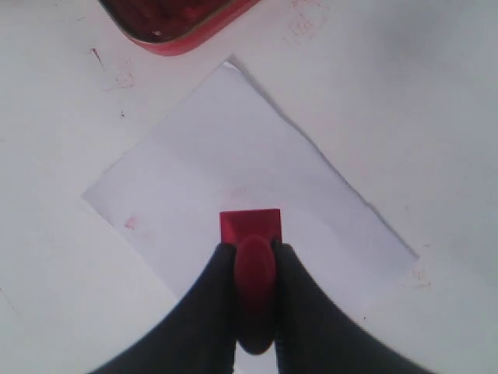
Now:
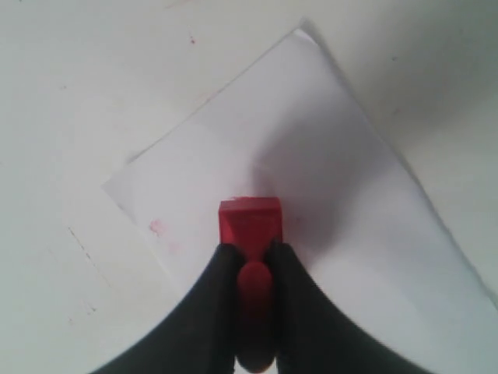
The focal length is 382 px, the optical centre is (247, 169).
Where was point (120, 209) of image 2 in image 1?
[37, 241]
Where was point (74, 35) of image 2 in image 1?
[15, 99]
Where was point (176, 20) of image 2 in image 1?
[108, 99]
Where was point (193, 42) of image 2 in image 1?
[120, 115]
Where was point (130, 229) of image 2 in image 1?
[44, 259]
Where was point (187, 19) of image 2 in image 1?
[118, 99]
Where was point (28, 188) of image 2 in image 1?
out of view
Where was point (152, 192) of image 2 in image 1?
[70, 226]
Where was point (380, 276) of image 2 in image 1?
hidden
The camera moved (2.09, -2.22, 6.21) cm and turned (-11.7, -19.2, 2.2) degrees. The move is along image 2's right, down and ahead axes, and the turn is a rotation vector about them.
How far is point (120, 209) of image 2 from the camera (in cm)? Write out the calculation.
Match in image 1: (37, 241)
Lens distortion: small
With the camera's turn undone = (37, 241) rotated by (11.7, 19.2, -2.2) degrees = (186, 163)
Parallax in x = 186 - 120 = 66 px
Pixels from centre = 186 - 247 = -61 px
Depth = (focal length · move right - pixels from centre · move ahead) / parallax = (382 · 2.09 - (-61) · 6.21) / 66 = (798.38 - (-378.81)) / 66 = 1177.19 / 66 = 17.8 cm
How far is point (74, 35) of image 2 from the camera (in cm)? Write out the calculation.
Match in image 1: (15, 99)
Lens distortion: small
With the camera's turn undone = (15, 99) rotated by (11.7, 19.2, -2.2) degrees = (155, 35)
Parallax in x = 155 - 74 = 81 px
Pixels from centre = 155 - 247 = -92 px
Depth = (focal length · move right - pixels from centre · move ahead) / parallax = (382 · 2.09 - (-92) · 6.21) / 81 = (798.38 - (-571.32)) / 81 = 1369.7 / 81 = 16.9 cm
